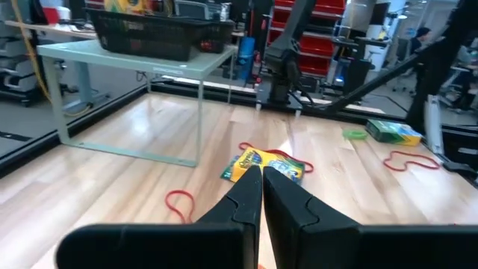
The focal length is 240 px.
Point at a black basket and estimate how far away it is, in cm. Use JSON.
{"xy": [161, 37], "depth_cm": 33.0}
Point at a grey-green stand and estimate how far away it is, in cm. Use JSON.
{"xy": [84, 51], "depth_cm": 32.9}
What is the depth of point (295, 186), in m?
0.082
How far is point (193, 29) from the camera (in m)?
0.325
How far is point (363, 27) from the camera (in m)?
3.449
